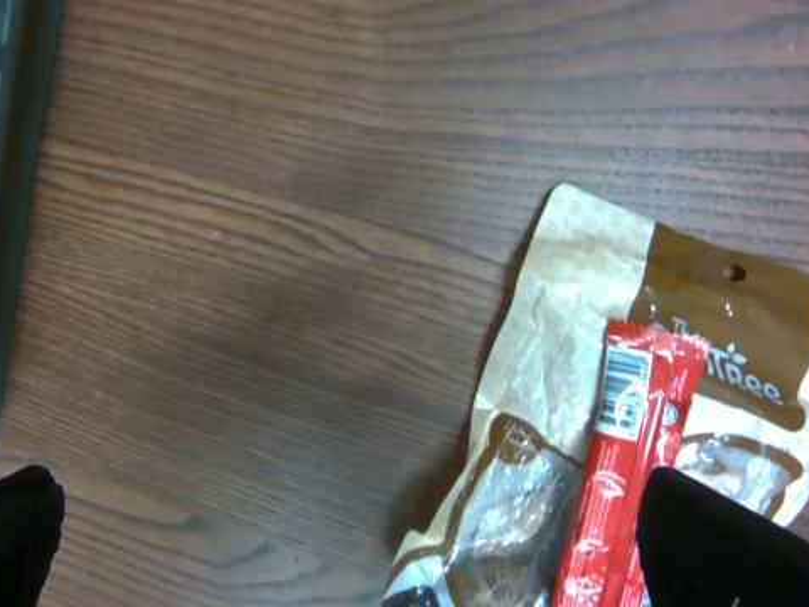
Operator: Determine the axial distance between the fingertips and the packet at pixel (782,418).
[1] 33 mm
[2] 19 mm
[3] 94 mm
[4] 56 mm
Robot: [3] 94 mm
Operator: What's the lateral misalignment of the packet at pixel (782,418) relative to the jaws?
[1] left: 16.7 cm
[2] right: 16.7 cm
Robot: [2] right: 16.7 cm
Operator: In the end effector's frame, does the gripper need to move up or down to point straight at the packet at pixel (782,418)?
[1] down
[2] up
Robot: [1] down
